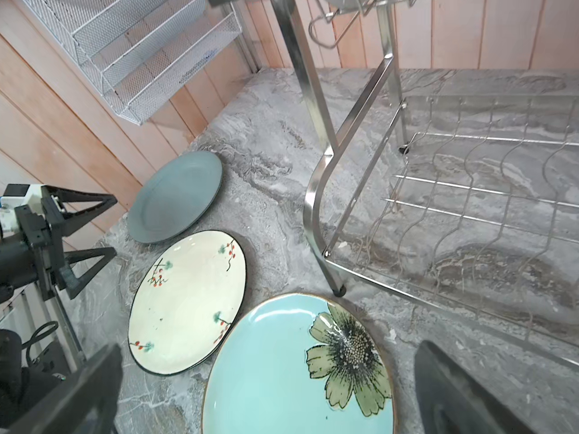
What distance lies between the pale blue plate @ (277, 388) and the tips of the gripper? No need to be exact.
~11 inches
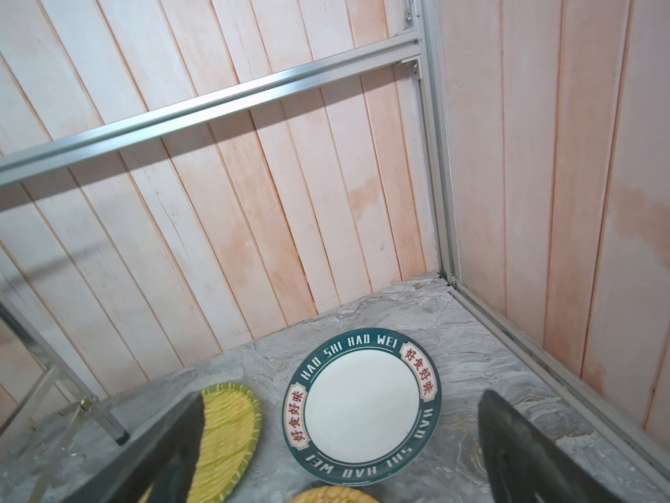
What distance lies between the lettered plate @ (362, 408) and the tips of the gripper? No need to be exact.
~12 inches
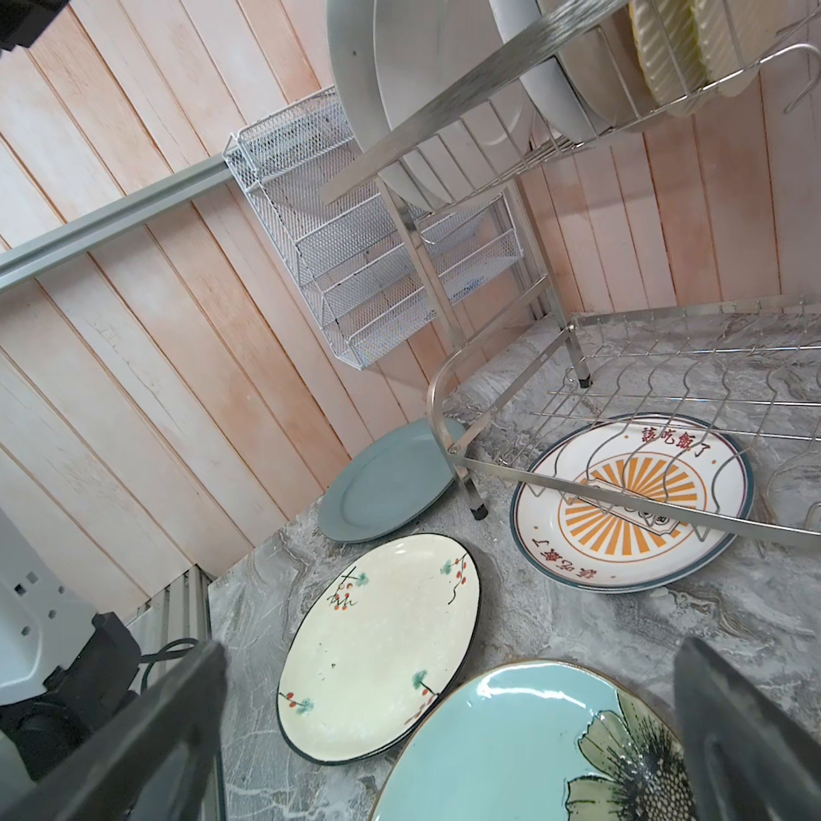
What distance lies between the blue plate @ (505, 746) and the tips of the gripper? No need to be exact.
~10 inches
